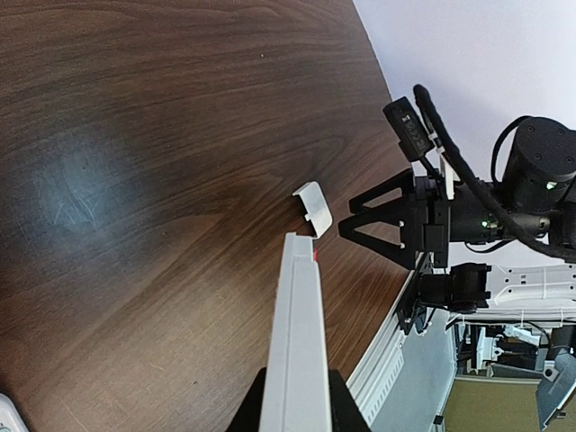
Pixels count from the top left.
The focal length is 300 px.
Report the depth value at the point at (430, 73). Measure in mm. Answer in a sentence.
The photo places the point at (430, 73) at a depth of 544 mm.
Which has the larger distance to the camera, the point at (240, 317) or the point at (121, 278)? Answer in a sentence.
Of the point at (240, 317) and the point at (121, 278), the one with the larger depth is the point at (240, 317).
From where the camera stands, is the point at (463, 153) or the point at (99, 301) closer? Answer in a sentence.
Between the point at (463, 153) and the point at (99, 301), the lens is nearest to the point at (99, 301).
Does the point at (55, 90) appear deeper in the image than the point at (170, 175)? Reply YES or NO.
NO
